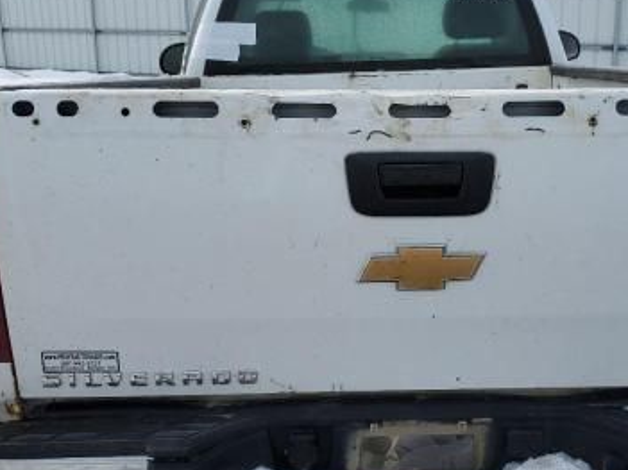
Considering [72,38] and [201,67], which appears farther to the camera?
[72,38]

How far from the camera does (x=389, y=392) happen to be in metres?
2.10

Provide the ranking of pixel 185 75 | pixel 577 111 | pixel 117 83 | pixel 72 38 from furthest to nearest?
1. pixel 72 38
2. pixel 185 75
3. pixel 117 83
4. pixel 577 111

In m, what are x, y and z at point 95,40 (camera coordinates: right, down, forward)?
(-5.36, -4.82, 21.99)

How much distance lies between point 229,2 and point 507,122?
9.19 feet

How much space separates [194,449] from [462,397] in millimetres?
682

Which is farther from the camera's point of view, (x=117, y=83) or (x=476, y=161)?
(x=117, y=83)

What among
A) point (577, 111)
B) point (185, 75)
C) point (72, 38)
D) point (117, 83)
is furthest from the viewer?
point (72, 38)

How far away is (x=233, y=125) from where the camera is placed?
2.00 metres

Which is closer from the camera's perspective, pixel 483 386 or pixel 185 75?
pixel 483 386

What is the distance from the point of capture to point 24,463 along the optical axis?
208cm

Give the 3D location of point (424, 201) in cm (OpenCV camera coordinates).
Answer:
(27, -8, 199)

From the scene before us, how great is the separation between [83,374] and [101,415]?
0.12 metres

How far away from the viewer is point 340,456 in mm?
2117

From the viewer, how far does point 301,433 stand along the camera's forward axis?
6.90ft

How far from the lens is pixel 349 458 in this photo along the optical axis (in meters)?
2.12

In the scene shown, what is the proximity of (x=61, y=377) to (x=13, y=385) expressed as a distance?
118 millimetres

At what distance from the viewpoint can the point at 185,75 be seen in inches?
167

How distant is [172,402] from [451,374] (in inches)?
28.1

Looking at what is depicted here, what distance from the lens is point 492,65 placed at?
4.37 meters

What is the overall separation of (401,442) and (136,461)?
65cm

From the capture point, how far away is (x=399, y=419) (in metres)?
2.07

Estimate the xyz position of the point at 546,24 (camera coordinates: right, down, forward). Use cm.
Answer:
(124, -112, 441)
